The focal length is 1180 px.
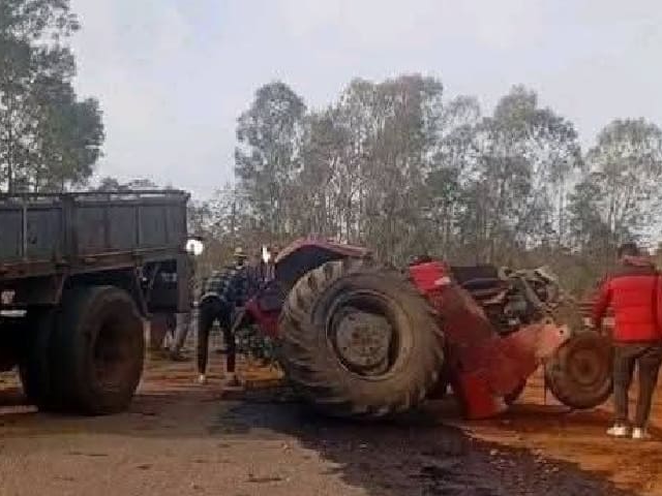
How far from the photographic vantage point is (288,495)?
22.3ft

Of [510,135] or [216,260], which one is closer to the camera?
[216,260]

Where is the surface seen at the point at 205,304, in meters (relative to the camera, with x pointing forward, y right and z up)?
(13.05, -1.39, -0.62)

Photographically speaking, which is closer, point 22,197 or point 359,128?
point 22,197

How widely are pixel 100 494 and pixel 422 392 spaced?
12.5 feet

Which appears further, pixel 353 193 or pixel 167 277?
pixel 353 193

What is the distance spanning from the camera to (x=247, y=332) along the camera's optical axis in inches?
519

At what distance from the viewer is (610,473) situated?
26.9ft

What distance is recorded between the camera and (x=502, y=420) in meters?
10.8

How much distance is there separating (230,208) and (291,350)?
2172 centimetres

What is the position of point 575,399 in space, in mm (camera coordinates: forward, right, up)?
(11040, 2285, -1415)

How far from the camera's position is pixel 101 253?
10658mm

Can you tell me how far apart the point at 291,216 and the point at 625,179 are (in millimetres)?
13875

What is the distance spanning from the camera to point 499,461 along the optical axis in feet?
27.8

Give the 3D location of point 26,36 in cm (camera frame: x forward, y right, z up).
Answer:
(3319, -860, 597)

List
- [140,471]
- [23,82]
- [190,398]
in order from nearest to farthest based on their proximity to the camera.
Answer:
[140,471] → [190,398] → [23,82]

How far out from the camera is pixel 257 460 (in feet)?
25.9

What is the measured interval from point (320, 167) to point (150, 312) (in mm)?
23009

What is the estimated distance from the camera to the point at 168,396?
1223 centimetres

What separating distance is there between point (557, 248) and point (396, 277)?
29857 millimetres

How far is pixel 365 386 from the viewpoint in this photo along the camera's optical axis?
384 inches

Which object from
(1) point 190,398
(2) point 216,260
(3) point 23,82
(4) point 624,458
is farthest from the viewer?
(3) point 23,82

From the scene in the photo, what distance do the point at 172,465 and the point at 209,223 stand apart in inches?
874
